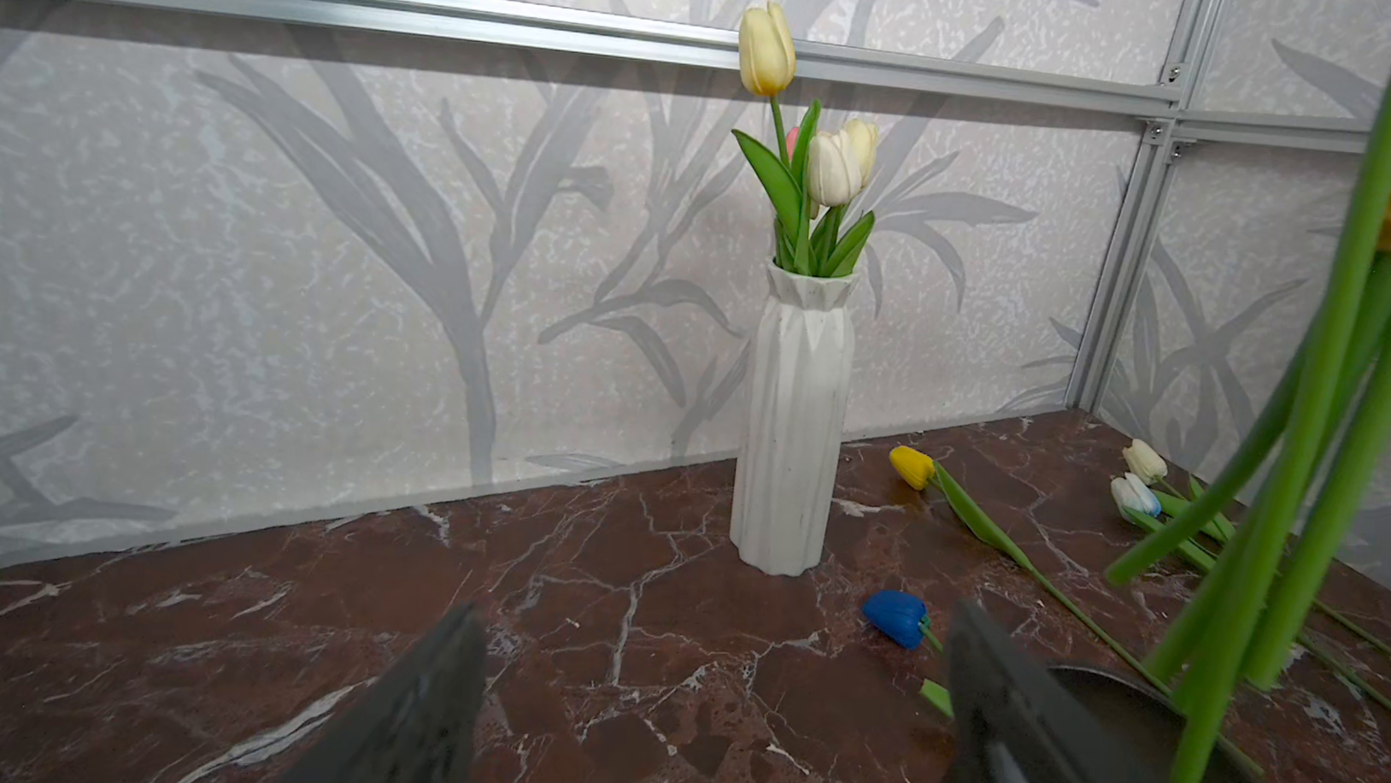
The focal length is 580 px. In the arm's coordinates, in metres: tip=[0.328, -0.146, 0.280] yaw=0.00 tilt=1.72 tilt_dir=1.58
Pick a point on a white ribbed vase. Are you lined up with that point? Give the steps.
White ribbed vase: pixel (805, 328)
Where the gripper would land if lowered vertically: below the image
Offset right in the image ≈ 0.077 m
Offset up in the image ≈ 0.317 m
Image right, in the arm's axes = (cos(yaw), sin(yaw)) = (cos(0.00), sin(0.00)) = (1.000, 0.000)
Image up, in the arm's axes = (-sin(yaw), cos(yaw)) = (0.000, 1.000)
Move = offset right * image right + offset up * image up = 0.077 * (1.000, 0.000) + 0.317 * (0.000, 1.000) = (0.077, 0.317) m
Target = tip + move = (0.328, -0.146) + (0.077, 0.317) = (0.405, 0.171) m
Length of the move = sqrt(0.077^2 + 0.317^2) = 0.326 m
Lined up (within 0.02 m)? 0.326 >= 0.02, so no
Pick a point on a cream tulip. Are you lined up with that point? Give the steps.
Cream tulip: pixel (765, 33)
Where the gripper would land if lowered vertically: below the image
Offset right in the image ≈ 0.023 m
Offset up in the image ≈ 0.285 m
Image right, in the arm's axes = (cos(yaw), sin(yaw)) = (cos(0.00), sin(0.00)) = (1.000, 0.000)
Image up, in the arm's axes = (-sin(yaw), cos(yaw)) = (0.000, 1.000)
Move = offset right * image right + offset up * image up = 0.023 * (1.000, 0.000) + 0.285 * (0.000, 1.000) = (0.023, 0.285) m
Target = tip + move = (0.328, -0.146) + (0.023, 0.285) = (0.351, 0.139) m
Length of the move = sqrt(0.023^2 + 0.285^2) = 0.286 m
Lined up (within 0.02 m)? 0.286 >= 0.02, so no
